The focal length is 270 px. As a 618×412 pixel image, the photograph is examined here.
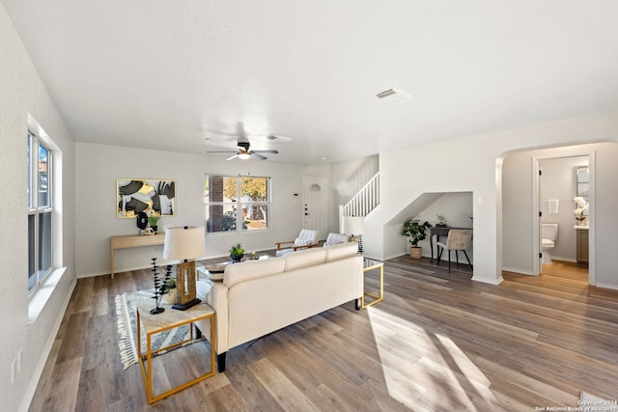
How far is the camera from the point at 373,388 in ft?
6.63

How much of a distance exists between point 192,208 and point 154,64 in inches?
172

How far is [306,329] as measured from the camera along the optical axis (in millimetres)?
2934

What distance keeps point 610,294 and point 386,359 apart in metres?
3.89

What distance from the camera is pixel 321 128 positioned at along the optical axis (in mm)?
4094

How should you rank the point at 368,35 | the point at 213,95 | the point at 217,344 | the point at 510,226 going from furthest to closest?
the point at 510,226 → the point at 213,95 → the point at 217,344 → the point at 368,35

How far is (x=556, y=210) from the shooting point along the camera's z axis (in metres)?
6.02

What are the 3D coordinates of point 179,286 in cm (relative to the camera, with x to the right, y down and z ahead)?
(-110, 68, 229)

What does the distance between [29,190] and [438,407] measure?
387cm

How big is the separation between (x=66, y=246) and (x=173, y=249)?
108 inches

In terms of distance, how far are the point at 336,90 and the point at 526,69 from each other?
162cm

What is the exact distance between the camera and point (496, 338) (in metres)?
2.71

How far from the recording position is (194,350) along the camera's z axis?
2545 millimetres

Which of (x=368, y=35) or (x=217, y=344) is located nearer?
(x=368, y=35)

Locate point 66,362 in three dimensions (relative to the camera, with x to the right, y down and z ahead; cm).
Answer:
(-212, 137, 236)

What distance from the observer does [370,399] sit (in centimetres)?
190

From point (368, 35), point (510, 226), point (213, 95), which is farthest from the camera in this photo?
point (510, 226)

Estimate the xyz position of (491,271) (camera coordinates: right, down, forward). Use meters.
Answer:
(3.01, 1.09, 4.45)

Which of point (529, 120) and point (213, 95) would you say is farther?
point (529, 120)

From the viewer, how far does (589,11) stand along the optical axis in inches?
62.6

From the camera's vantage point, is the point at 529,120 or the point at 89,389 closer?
the point at 89,389

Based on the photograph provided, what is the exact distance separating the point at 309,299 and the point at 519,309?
8.97ft

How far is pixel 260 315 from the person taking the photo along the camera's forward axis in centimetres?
245
